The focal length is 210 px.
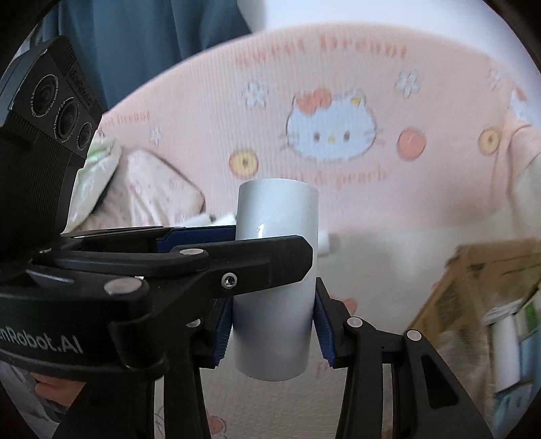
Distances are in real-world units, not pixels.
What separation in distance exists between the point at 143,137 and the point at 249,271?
551 mm

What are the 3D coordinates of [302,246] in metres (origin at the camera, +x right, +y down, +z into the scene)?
(0.014, 0.008, 0.087)

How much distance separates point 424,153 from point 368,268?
0.261 m

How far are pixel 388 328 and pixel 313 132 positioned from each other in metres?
0.348

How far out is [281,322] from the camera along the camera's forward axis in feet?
0.296

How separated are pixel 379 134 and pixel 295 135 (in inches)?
6.48

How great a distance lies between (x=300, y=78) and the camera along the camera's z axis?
31.3 cm

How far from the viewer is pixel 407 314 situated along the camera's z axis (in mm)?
198

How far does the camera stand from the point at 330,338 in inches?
2.86

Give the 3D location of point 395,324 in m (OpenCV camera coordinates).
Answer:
(0.152, 0.117, 0.196)

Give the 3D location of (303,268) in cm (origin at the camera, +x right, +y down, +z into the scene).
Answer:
(1.5, 1.8, 8.7)

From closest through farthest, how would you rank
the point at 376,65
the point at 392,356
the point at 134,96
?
1. the point at 392,356
2. the point at 376,65
3. the point at 134,96

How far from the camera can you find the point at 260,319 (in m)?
0.091

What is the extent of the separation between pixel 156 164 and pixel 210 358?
0.486 m

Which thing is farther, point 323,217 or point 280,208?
point 323,217

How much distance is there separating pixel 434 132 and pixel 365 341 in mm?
425

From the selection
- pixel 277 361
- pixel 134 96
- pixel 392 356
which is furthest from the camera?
pixel 134 96

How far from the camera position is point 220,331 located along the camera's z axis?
7.9 centimetres

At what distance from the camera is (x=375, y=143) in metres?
0.334

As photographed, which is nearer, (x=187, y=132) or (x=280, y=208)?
(x=280, y=208)

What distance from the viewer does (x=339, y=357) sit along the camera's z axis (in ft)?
0.212

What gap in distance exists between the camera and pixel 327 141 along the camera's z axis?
0.361 metres

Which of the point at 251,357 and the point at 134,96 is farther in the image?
the point at 134,96
